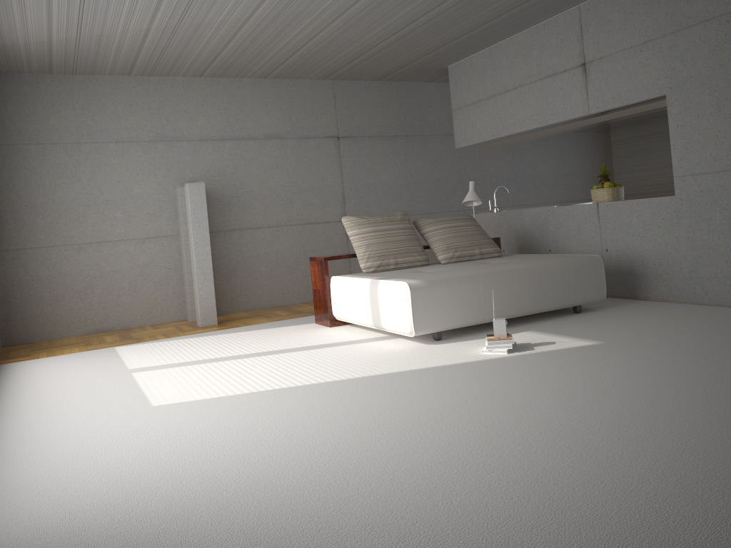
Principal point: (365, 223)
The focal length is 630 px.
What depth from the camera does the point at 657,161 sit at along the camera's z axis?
1078 centimetres

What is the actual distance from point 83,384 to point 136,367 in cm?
51

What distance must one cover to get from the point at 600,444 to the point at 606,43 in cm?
496

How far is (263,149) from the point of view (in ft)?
28.4

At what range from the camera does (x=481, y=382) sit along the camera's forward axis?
3.80m

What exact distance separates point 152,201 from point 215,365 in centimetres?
362

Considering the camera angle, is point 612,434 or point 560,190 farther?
point 560,190

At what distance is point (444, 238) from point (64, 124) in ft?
15.5

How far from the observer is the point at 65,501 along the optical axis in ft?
8.39

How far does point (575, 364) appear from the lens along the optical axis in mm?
4013

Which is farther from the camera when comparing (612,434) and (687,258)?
(687,258)

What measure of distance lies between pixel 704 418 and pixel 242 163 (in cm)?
673

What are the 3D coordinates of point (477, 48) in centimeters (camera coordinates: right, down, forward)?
(146, -226, 818)

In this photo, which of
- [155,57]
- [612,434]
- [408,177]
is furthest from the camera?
[408,177]

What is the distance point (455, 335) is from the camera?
5.38 meters

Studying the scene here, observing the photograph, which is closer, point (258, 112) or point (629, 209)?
point (629, 209)

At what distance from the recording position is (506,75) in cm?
789

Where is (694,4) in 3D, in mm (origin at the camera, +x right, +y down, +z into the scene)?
(2911, -1935, 5577)

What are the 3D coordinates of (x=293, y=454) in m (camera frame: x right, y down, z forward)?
(-0.32, 1.05, 2.85)

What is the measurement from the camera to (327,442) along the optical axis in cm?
298

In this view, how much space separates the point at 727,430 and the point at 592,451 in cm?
61

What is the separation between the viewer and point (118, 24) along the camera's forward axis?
19.9 feet

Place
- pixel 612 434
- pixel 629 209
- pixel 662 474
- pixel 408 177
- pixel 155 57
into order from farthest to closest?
pixel 408 177
pixel 155 57
pixel 629 209
pixel 612 434
pixel 662 474
